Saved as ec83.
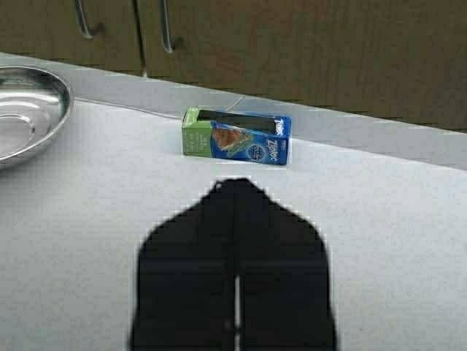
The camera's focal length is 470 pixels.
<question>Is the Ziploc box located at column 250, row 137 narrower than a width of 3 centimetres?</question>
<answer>No</answer>
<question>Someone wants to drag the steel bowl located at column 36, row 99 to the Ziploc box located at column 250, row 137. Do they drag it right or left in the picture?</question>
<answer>Right</answer>
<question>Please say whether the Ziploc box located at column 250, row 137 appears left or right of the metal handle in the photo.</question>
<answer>Right</answer>
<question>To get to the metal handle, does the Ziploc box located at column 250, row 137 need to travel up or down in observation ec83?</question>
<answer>Up</answer>
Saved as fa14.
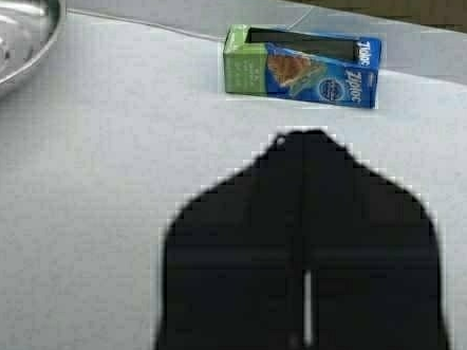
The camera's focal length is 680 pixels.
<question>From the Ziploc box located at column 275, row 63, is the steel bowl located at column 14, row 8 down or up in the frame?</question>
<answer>Up</answer>
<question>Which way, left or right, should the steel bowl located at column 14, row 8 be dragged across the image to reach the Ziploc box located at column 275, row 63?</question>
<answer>Right</answer>
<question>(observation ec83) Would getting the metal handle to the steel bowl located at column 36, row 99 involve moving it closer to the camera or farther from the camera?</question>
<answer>Farther</answer>
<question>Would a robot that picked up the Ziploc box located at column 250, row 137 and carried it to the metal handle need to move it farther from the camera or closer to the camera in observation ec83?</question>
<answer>Closer</answer>
